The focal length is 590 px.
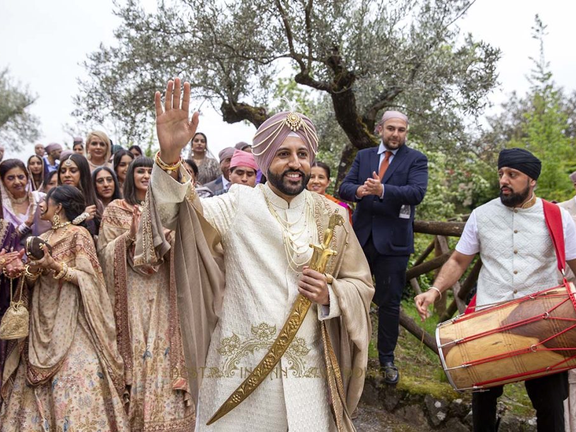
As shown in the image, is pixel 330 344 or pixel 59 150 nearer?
pixel 330 344

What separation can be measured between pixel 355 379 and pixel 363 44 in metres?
4.82

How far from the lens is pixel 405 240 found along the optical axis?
520 centimetres

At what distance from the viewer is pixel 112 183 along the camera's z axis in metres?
5.49

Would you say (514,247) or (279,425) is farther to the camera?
(514,247)

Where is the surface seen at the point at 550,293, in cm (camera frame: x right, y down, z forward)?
(160, 47, 360)

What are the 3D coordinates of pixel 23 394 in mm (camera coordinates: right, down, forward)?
(-1853, 1255, 4166)

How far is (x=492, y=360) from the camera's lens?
11.6 feet

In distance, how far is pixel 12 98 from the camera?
21473mm

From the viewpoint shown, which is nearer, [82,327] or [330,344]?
[330,344]

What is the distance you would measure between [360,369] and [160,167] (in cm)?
141

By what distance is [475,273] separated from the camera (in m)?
6.23

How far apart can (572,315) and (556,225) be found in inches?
28.0

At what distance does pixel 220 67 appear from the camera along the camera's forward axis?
7.60m

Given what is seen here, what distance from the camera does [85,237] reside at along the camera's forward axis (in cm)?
454

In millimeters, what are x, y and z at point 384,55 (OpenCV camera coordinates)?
(1126, -1881, 6910)

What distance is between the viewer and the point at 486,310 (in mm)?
3713

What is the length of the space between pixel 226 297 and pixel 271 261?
29cm

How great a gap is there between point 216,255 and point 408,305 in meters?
6.28

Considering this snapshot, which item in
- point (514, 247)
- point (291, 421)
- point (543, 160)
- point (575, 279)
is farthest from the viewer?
point (543, 160)

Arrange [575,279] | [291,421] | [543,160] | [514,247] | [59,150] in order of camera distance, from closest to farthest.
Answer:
1. [291,421]
2. [514,247]
3. [575,279]
4. [59,150]
5. [543,160]

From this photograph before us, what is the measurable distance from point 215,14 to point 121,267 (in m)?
3.84

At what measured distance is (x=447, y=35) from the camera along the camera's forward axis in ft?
23.9
